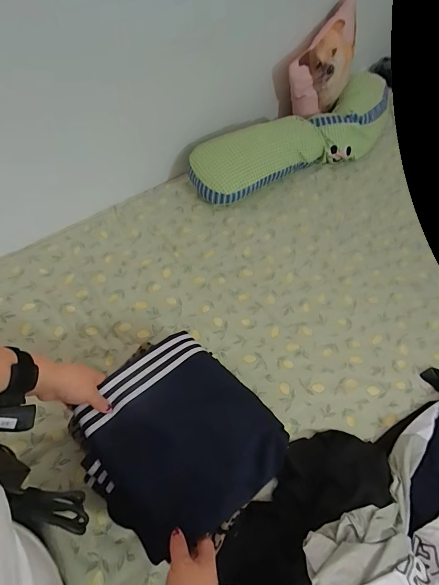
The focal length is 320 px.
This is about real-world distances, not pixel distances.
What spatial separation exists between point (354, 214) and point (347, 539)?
31.01 inches

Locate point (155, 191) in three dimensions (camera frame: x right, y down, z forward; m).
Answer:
(-0.194, -0.306, 0.974)

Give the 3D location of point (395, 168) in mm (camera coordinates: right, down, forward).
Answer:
(612, -433, 1115)

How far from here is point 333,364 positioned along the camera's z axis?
714 millimetres

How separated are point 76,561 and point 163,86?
868mm

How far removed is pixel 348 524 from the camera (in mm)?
491

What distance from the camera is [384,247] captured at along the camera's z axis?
0.892 meters

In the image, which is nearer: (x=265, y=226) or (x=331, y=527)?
(x=331, y=527)

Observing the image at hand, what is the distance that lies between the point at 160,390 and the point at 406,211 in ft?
2.967

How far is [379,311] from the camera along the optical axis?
793 mm

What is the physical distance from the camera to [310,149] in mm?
976

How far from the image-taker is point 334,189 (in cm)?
99.9

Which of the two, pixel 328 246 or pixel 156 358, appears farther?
pixel 328 246

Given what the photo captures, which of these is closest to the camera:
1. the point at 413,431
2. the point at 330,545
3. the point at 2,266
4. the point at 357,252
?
the point at 330,545

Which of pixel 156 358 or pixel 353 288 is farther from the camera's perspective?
pixel 353 288

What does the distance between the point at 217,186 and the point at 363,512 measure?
0.824 m

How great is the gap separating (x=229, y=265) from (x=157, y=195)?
34.2cm

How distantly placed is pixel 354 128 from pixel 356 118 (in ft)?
0.108

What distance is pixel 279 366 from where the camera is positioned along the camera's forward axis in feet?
2.297

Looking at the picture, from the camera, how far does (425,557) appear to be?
0.508 metres

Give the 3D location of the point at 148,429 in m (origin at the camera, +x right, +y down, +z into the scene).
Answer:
(-0.109, 0.211, 0.494)

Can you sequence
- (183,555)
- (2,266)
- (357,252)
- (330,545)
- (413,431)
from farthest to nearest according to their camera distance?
(357,252) → (2,266) → (413,431) → (330,545) → (183,555)

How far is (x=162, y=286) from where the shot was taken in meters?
0.776
